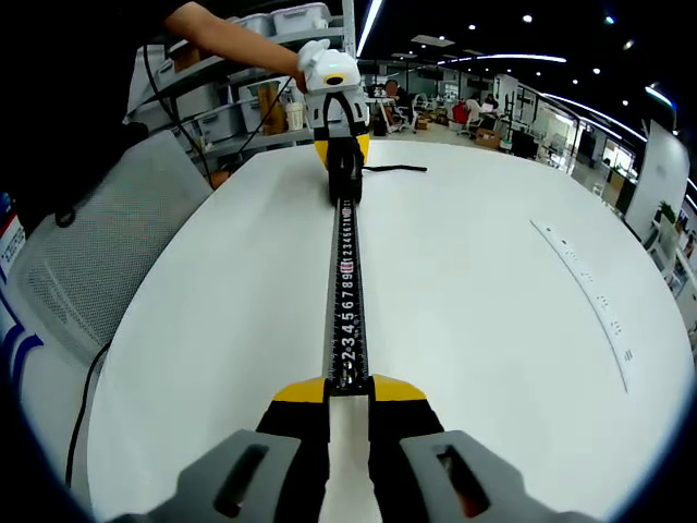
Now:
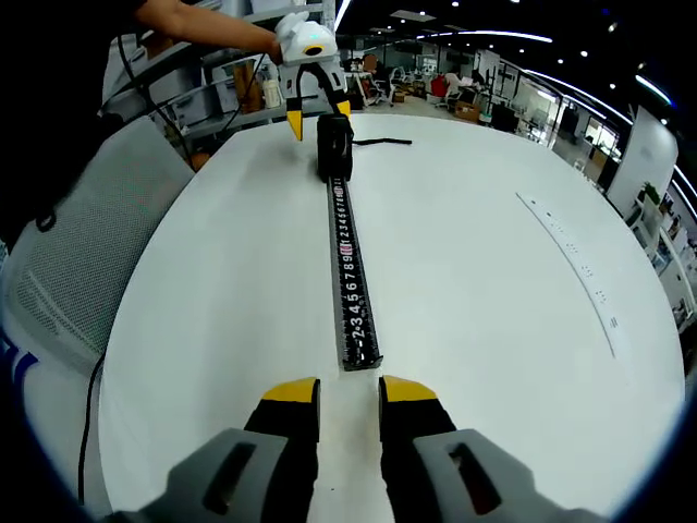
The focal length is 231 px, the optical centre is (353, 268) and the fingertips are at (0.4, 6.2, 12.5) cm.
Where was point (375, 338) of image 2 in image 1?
[366, 360]
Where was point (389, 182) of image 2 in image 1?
[400, 208]
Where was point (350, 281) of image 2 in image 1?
[346, 300]
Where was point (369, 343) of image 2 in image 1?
[359, 366]
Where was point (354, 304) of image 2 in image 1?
[348, 323]
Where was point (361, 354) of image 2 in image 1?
[348, 377]
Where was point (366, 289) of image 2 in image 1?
[362, 308]
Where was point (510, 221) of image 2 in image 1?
[522, 250]
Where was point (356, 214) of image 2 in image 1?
[364, 236]
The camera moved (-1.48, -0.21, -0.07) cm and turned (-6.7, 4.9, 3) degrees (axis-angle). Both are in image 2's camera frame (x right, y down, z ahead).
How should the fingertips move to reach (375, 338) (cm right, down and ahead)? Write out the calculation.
Same point in image 1: (366, 360)
Lens distortion: small
With the camera's turn undone = (366, 360) rotated by (6.7, -4.9, -3) degrees = (350, 330)
Shift in x = 350 - 375 = -25 px
Pixels from centre = 350 - 353 = -3 px
Depth = (focal length * move right - pixels from centre * move ahead) / shift = (231 * (-1.48) - (-3) * (-0.07)) / (-25) = (-341.88 - 0.21) / (-25) = -342.09 / (-25) = 13.7 cm
Right of the camera = (x - centre x) * depth / focal length = (375 - 353) * 13.7 / 231 = 1.3 cm
Down from the camera = (y - centre y) * depth / focal length = (338 - 268) * 13.7 / 231 = 4.2 cm
From the fingertips = (right, down, depth) - fingertips = (1.3, 4.2, 13.7) - (0.4, 6.2, 12.5) = (0.9, -2.0, 1.2) cm
Between the fingers? no
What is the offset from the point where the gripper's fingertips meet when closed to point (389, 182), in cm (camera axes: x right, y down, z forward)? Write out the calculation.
Same point in image 1: (400, 208)
Lens distortion: small
With the camera's turn undone = (400, 208) rotated by (6.7, -4.9, -3) degrees = (377, 177)
Shift in x = 377 - 389 = -12 px
Pixels from centre = 377 - 353 = 24 px
Depth = (focal length * move right - pixels from centre * move ahead) / shift = (231 * (-1.48) - 24 * (-0.07)) / (-12) = (-341.88 - (-1.68)) / (-12) = -340.2 / (-12) = 28.3 cm
Right of the camera: about 4.7 cm
Down from the camera: about -11.3 cm
From the fingertips = (right, down, depth) - fingertips = (4.7, -11.3, 28.3) - (0.4, 6.2, 12.5) = (4.3, -17.5, 15.8) cm
Between the fingers? no
